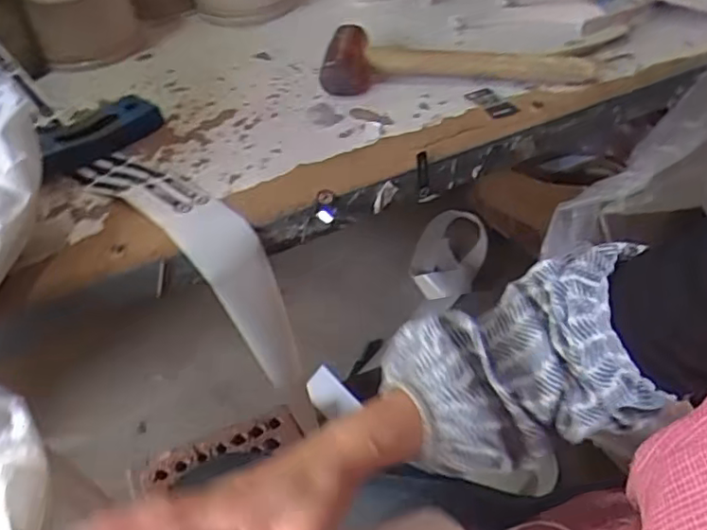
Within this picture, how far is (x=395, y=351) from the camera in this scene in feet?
1.394

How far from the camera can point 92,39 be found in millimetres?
904

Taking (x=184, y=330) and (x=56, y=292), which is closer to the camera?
(x=56, y=292)

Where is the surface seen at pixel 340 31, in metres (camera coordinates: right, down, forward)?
(-0.015, -0.260, 0.695)

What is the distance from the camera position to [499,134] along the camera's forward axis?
63.9 centimetres

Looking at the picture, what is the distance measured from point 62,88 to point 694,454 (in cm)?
77.8

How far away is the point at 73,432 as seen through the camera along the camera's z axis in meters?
1.204

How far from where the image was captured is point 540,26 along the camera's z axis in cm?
85.5

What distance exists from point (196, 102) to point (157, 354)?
73.2cm

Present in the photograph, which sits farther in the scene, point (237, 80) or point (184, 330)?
point (184, 330)

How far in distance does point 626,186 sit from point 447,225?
0.835 m

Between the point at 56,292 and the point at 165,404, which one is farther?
the point at 165,404

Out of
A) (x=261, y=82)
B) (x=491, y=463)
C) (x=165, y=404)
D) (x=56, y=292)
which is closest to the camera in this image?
(x=491, y=463)

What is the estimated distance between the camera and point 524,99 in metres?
0.673

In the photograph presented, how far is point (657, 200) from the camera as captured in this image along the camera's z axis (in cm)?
70.5

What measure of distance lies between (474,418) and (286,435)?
0.642 metres

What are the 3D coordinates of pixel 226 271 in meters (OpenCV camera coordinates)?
(-0.110, 0.005, 0.540)

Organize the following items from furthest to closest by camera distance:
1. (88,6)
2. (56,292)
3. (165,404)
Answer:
(165,404), (88,6), (56,292)

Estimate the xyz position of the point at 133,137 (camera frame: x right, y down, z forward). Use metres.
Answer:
(-0.227, -0.132, 0.645)

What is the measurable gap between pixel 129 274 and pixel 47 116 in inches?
10.54

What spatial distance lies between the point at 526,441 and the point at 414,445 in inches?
3.19

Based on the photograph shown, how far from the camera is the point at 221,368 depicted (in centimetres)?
130.8

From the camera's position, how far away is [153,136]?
0.644 metres
